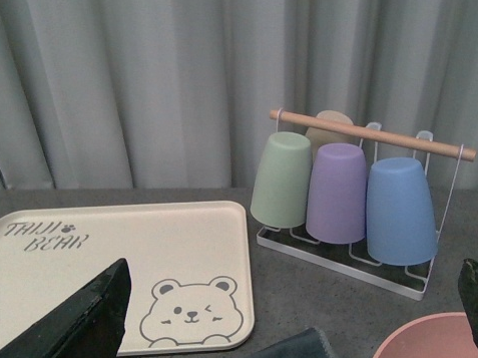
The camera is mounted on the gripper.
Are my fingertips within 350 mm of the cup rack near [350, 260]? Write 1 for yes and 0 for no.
0
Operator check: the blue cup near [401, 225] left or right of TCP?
Right.
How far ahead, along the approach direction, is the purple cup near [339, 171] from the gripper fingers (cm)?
31.4 cm.
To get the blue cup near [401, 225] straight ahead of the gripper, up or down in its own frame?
Down.
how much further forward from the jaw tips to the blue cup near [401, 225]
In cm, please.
26.5 cm.
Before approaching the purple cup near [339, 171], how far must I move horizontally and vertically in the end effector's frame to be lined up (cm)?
Right: 8.6 cm; down: 14.6 cm.
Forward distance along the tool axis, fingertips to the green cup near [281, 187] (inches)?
13.2 in.
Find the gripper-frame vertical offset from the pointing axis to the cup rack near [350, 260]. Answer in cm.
Down: 28.2 cm.
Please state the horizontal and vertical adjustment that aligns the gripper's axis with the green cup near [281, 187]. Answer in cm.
Right: 2.3 cm; down: 17.9 cm.
